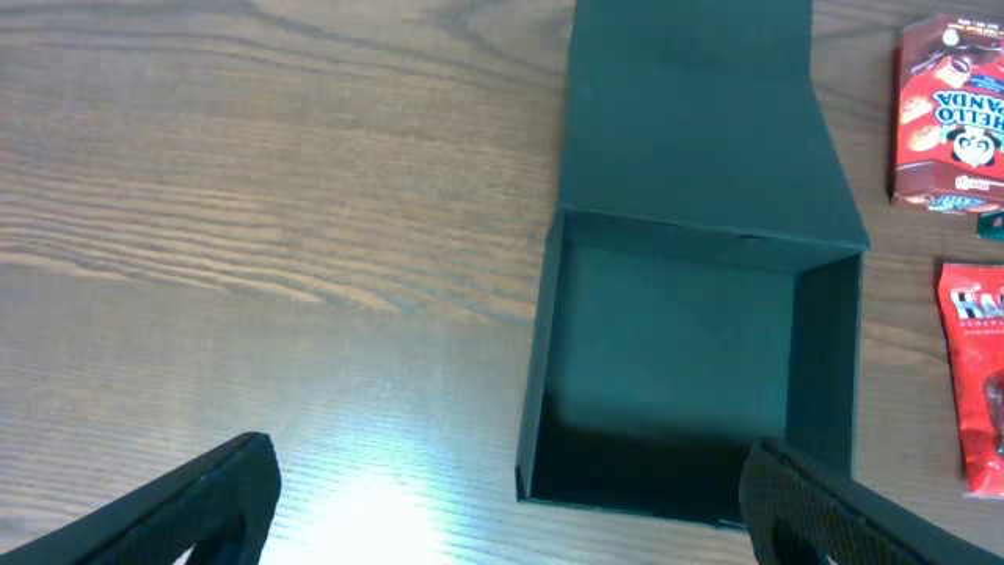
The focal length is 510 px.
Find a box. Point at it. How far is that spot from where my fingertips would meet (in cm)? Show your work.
Where the fingertips would meet: at (501, 463), depth ≈ 9.5 cm
Box: at (695, 353), depth ≈ 39.0 cm
Forward = object depth - fingertip depth = 39.0 - 9.5 = 29.5 cm
Right of the fingertips ≈ 14.6 cm
Down from the fingertips ≈ 2.1 cm
Total distance = √(forward² + right² + down²) = √(29.5² + 14.6² + 2.1²) = 33.0 cm
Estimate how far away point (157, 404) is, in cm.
38.6
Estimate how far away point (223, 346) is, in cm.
39.2
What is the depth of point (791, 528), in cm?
8.0
